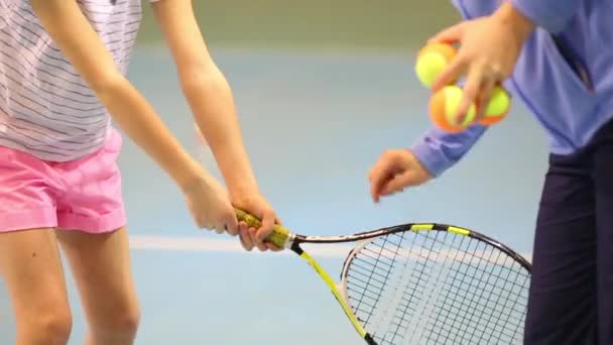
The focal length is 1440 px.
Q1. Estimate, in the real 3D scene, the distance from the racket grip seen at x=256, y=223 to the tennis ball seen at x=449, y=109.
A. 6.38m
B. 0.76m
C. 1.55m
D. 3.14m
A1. B.

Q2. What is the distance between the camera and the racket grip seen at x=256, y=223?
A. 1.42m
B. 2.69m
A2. B.

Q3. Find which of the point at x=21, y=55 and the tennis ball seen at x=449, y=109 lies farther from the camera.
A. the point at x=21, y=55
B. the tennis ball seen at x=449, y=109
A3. A.

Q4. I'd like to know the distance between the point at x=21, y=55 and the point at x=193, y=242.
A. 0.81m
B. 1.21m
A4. B.

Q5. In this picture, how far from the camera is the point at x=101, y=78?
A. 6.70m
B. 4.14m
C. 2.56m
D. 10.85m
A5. C.

